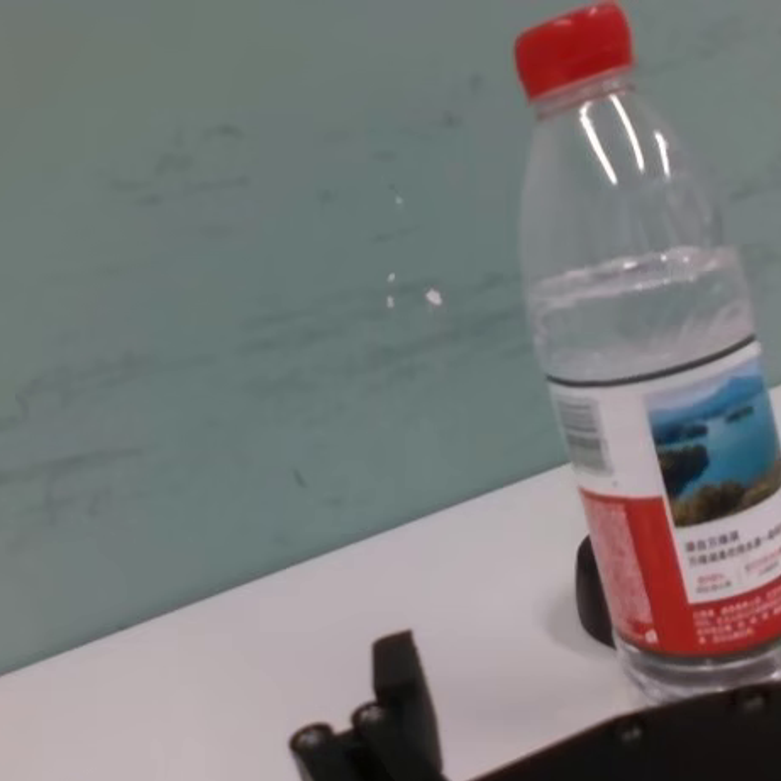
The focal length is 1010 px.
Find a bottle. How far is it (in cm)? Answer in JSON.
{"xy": [632, 278], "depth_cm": 28.4}
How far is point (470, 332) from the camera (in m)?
0.59
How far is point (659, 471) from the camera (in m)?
0.29
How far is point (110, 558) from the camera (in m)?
0.55
